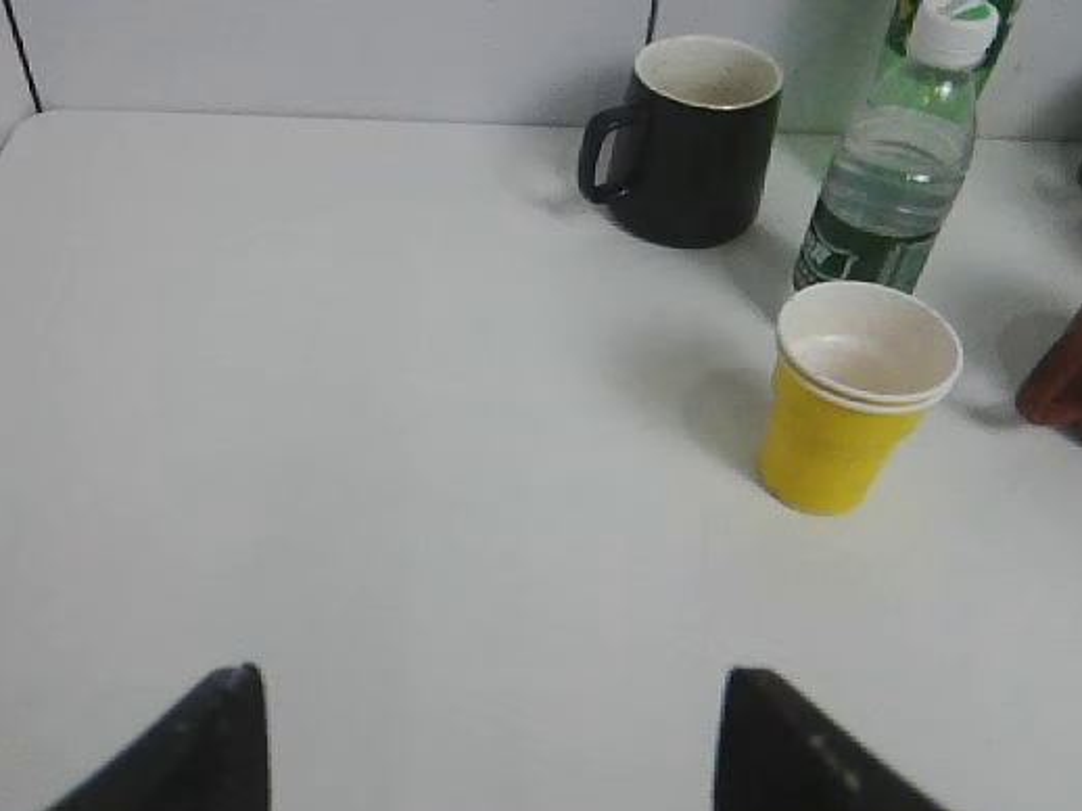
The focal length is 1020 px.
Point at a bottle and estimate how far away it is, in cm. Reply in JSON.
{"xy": [905, 155], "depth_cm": 46.1}
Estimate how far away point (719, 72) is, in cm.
60.0
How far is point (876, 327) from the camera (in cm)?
43.8
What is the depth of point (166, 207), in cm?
60.1
